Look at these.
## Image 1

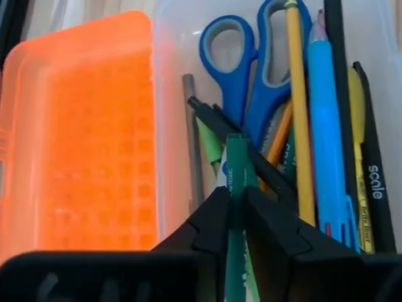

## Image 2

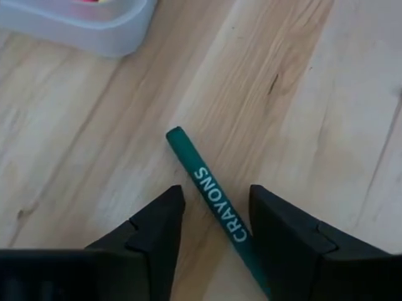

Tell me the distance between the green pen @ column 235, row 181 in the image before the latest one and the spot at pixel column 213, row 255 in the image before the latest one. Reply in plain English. About 37 millimeters, straight-line.
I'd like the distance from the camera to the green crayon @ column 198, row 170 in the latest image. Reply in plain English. About 89 millimeters from the camera.
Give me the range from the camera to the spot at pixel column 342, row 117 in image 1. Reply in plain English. Close to 142 millimeters.
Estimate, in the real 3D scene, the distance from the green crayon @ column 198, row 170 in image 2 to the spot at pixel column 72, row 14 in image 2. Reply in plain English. Just about 74 millimeters.
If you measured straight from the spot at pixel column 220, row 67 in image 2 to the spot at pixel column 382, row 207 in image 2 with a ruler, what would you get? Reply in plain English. Roughly 70 millimeters.
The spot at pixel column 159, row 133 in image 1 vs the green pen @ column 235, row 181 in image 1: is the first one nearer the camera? no
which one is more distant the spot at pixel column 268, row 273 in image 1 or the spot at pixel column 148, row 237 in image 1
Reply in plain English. It would be the spot at pixel column 148, row 237 in image 1.
